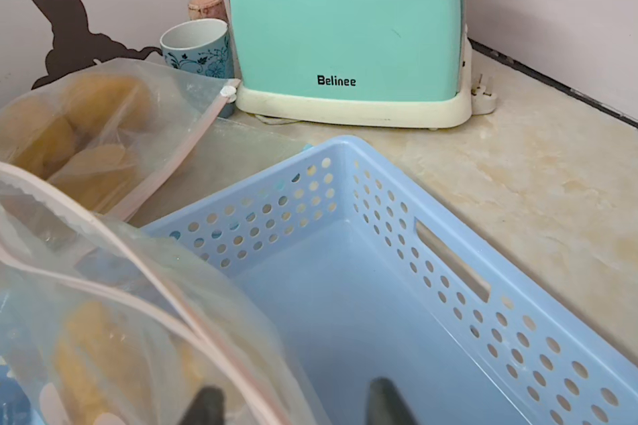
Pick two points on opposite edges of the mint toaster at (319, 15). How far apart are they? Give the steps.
Real size ≈ 23.9 cm
Edges: (231, 16), (464, 14)
Apparent size = √((464 - 231)² + (16 - 14)²) = 233 px
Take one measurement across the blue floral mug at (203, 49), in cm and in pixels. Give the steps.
Real size ≈ 7.6 cm
Edges: (163, 55), (231, 46)
Apparent size = √((231 - 163)² + (55 - 46)²) = 69 px
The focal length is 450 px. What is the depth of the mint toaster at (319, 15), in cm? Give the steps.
Distance = focal length · real size / apparent size = 450 · 23.9 / 233 = 46.2 cm
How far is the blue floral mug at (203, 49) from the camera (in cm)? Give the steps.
Distance = focal length · real size / apparent size = 450 · 7.6 / 69 = 49.6 cm
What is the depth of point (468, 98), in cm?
48.0
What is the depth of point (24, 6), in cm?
62.0
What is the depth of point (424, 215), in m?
0.300
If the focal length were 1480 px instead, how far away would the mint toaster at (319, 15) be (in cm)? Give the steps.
Distance = focal length · real size / apparent size = 1480 · 23.9 / 233 = 151.8 cm
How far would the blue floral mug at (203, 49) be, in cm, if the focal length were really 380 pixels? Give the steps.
Distance = focal length · real size / apparent size = 380 · 7.6 / 69 = 41.9 cm
